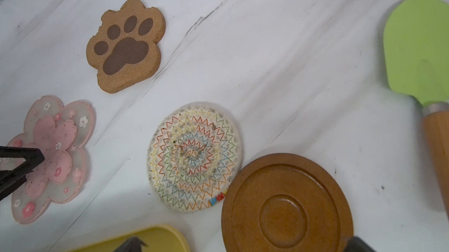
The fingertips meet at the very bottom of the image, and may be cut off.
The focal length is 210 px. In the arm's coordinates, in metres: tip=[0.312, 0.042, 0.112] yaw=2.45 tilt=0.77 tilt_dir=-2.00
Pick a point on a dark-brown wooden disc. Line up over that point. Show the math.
Dark-brown wooden disc: at (286, 225)
Spot straight below the gripper: (265, 221)
Gap right in the image ≈ 0.018 m
Gap up in the image ≈ -0.003 m
Image right, in the arm's axes = (cos(yaw), sin(yaw)) = (cos(2.45), sin(2.45)) = (-0.770, 0.638)
Image up, in the arm's axes = (-sin(yaw), cos(yaw)) = (-0.638, -0.770)
Move = gap right * image right + gap up * image up = 0.018 * (-0.770, 0.638) + (-0.003) * (-0.638, -0.770) = (-0.012, 0.014) m
New position = tip + move = (0.312, 0.042) + (-0.012, 0.014) = (0.300, 0.056) m
Distance to move = sqrt((-0.012)^2 + 0.014^2) = 0.018 m
Lined up before the move (within 0.02 m)? 0.018 < 0.02, so yes
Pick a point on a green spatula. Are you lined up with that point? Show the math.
Green spatula: at (430, 48)
Spot straight below the gripper: (265, 221)
Gap right in the image ≈ 0.153 m
Gap up in the image ≈ 0.135 m
Image right, in the arm's axes = (cos(yaw), sin(yaw)) = (cos(2.45), sin(2.45)) = (-0.770, 0.638)
Image up, in the arm's axes = (-sin(yaw), cos(yaw)) = (-0.638, -0.770)
Move = gap right * image right + gap up * image up = 0.153 * (-0.770, 0.638) + 0.135 * (-0.638, -0.770) = (-0.204, -0.006) m
New position = tip + move = (0.312, 0.042) + (-0.204, -0.006) = (0.108, 0.036) m
Distance to move = sqrt((-0.204)^2 + (-0.006)^2) = 0.204 m
Lined up (within 0.02 m)? 0.204 >= 0.02, so no
